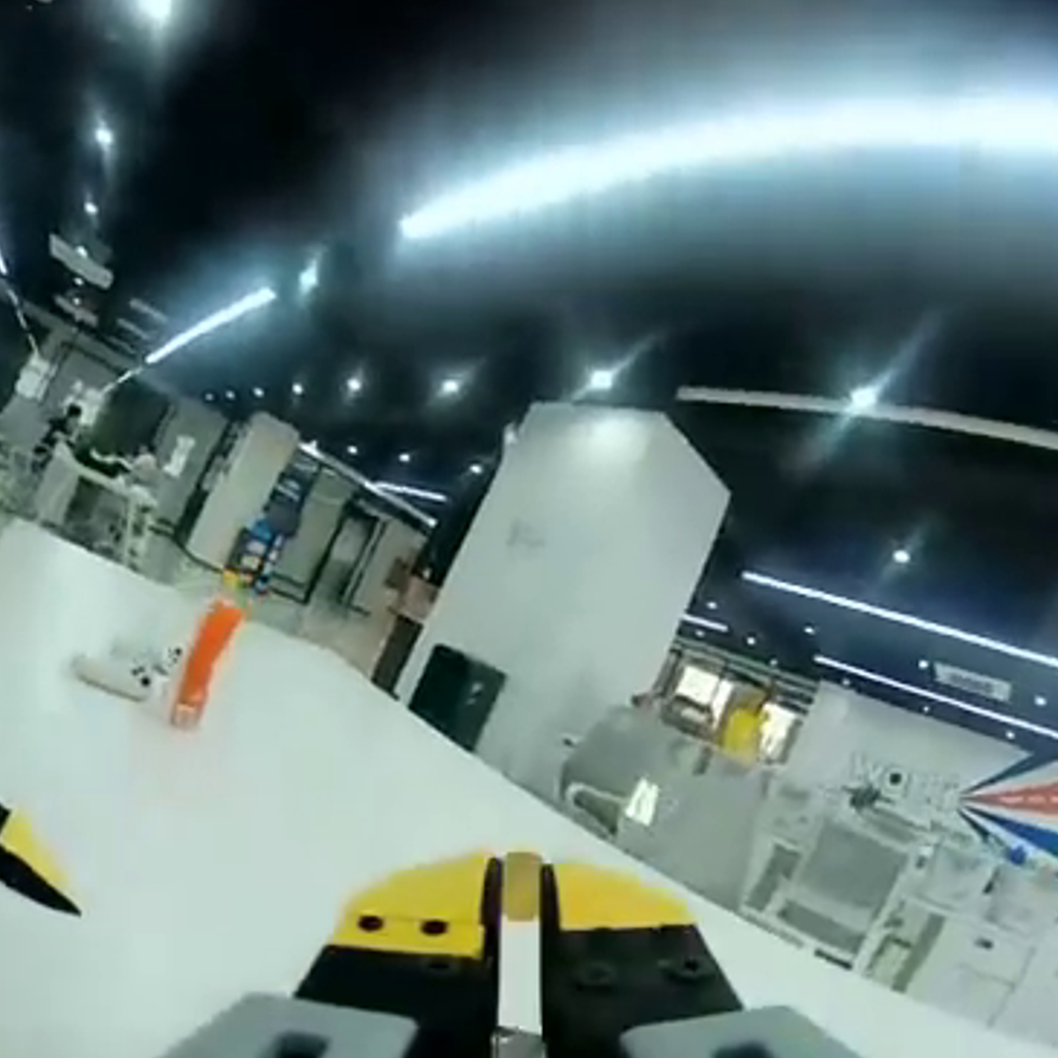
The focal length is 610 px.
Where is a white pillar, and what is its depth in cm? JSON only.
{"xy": [575, 575], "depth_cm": 329.4}
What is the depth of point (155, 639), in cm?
108.7
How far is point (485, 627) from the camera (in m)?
3.483
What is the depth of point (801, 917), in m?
1.936
